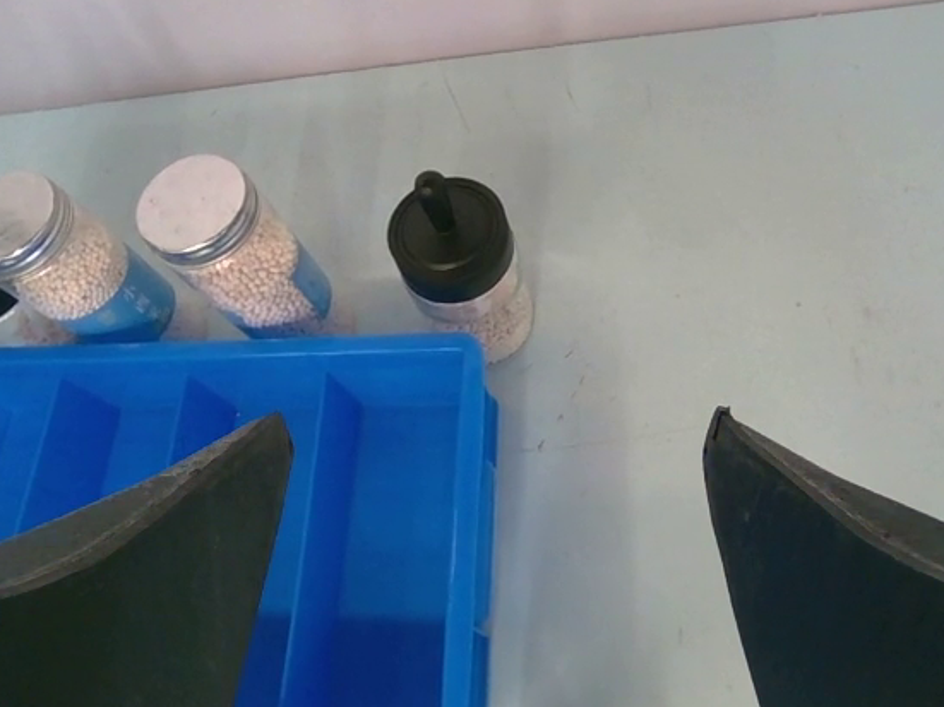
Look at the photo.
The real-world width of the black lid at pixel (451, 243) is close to 66 millimetres.
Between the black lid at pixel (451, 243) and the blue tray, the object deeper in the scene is the blue tray.
